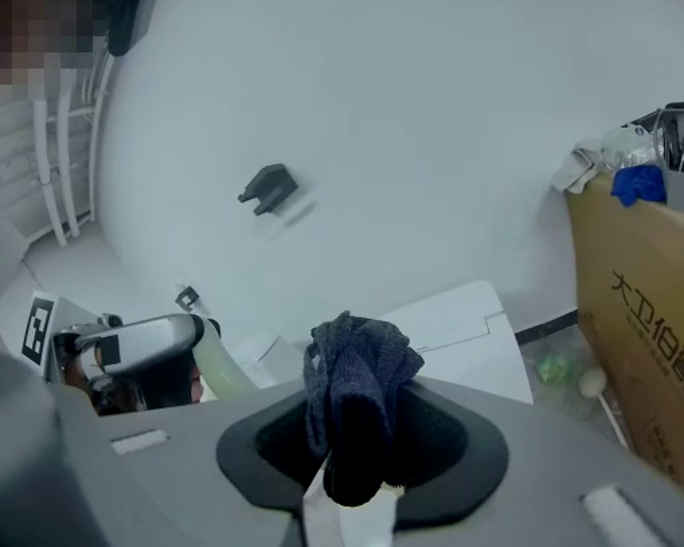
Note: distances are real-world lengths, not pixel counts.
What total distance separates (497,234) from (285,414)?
0.697 meters

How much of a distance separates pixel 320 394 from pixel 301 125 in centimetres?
70.6

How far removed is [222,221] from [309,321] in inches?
24.94

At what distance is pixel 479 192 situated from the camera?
1.582 ft

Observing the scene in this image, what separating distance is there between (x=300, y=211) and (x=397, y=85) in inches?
19.70

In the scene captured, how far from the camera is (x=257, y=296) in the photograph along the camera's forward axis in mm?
1038

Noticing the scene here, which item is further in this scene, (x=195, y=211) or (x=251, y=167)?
(x=195, y=211)

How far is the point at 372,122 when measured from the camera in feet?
1.596

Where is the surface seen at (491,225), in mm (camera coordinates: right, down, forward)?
(450, -149, 513)

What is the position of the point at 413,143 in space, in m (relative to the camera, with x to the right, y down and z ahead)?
(0.190, -0.362, 0.481)

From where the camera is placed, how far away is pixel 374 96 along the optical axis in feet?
1.463

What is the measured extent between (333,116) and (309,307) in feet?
2.512

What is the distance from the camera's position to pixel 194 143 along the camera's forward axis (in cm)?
69.5

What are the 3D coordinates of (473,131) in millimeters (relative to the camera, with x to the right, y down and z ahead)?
(340, -382, 406)

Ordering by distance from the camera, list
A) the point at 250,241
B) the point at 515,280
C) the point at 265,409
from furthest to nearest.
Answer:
the point at 250,241 → the point at 515,280 → the point at 265,409

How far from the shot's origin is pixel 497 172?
1.422 ft

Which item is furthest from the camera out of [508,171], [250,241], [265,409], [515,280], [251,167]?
[250,241]

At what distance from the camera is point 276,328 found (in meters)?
1.134

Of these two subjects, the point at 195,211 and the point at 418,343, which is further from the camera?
the point at 195,211

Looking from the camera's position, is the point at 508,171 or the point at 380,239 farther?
the point at 380,239

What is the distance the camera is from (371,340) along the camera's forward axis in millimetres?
95

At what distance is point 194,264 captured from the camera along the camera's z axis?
1.103 meters

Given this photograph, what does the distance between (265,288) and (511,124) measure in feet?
3.714
